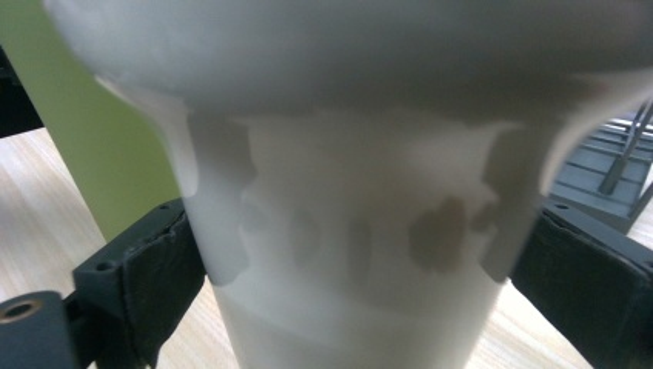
Query: What's the range from the camera to the point at (48, 143) (meters)? Roughly is fine. Answer in a sentence.
Result: The photo places the point at (48, 143) at a depth of 0.34 m.
Query: Along the viewing direction, how far away is the point at (157, 239) (meters)? Roughly is fine. Answer in a sentence.
Result: The depth of the point at (157, 239) is 0.07 m.
Query: Along the viewing direction, how far away is the point at (103, 179) (meters)? Roughly is fine. Answer in a sentence.
Result: The distance from the camera to the point at (103, 179) is 0.15 m.
Query: how far past the point at (171, 292) is the point at (22, 205), depth-wise
Use meters. Roughly is fine. Answer in a sentence.
Result: Behind the point at (171, 292), at a greater camera distance, sits the point at (22, 205), by 0.18 m.
Query: How far does the point at (527, 343) lie from the point of view of this shot (meters)? Roughly is fine. Answer in a sentence.
Result: By my estimate, the point at (527, 343) is 0.16 m from the camera.
Query: Report the depth value at the point at (174, 340). Use meters. Roughly is fine. Answer in a sentence.
Result: The z-distance from the camera to the point at (174, 340) is 0.16 m.
